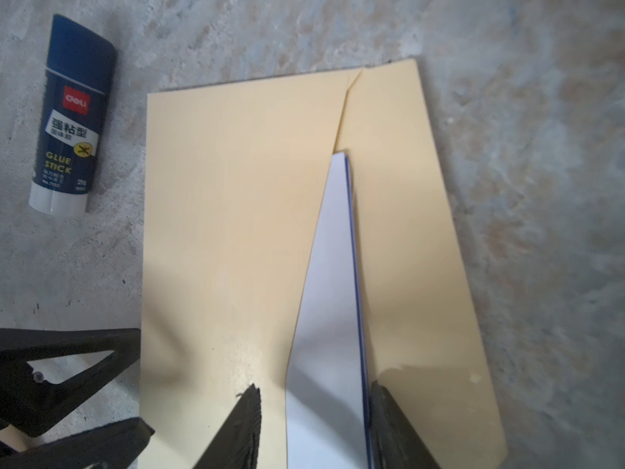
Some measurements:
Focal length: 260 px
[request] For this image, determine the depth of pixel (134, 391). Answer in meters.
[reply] 0.157
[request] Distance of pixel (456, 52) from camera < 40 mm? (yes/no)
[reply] no
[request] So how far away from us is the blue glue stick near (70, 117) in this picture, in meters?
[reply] 0.148
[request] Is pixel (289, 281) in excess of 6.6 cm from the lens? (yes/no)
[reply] yes
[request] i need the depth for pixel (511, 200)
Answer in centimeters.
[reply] 7.8
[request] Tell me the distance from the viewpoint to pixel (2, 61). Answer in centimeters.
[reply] 22.6
